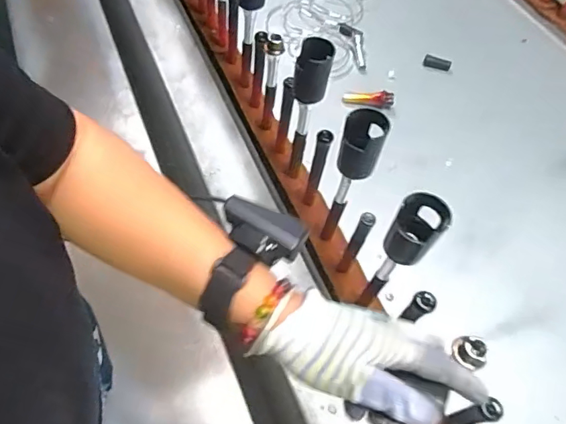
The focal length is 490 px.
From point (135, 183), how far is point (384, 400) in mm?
243

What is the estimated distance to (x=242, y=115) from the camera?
806 millimetres

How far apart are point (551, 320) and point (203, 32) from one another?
0.74 meters

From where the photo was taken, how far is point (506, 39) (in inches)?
39.45

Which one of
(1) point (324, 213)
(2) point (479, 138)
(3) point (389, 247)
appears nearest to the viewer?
(3) point (389, 247)

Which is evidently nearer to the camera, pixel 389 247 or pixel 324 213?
pixel 389 247

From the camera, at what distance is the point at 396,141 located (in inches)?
32.90

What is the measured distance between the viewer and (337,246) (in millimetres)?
679

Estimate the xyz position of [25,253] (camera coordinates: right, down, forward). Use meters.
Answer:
(-0.145, 0.024, 0.259)

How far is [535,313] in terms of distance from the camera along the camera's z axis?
69.3cm

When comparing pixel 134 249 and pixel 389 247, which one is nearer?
pixel 134 249

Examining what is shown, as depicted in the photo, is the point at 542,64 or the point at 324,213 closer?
the point at 324,213

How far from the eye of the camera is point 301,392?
591 mm

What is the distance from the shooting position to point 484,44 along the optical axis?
3.227ft

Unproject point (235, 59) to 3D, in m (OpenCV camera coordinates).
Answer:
(-0.086, -0.273, 0.865)

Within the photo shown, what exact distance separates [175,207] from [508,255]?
0.54m

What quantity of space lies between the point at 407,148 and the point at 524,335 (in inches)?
12.68

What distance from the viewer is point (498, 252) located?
73.9 cm

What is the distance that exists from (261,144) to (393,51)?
14.63 inches

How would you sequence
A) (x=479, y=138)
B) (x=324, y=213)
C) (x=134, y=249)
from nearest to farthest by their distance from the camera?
1. (x=134, y=249)
2. (x=324, y=213)
3. (x=479, y=138)

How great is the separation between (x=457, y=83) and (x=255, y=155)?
0.42m

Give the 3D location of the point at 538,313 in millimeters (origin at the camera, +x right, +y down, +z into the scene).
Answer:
(333, 134, 693)

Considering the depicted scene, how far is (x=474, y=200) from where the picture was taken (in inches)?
30.66
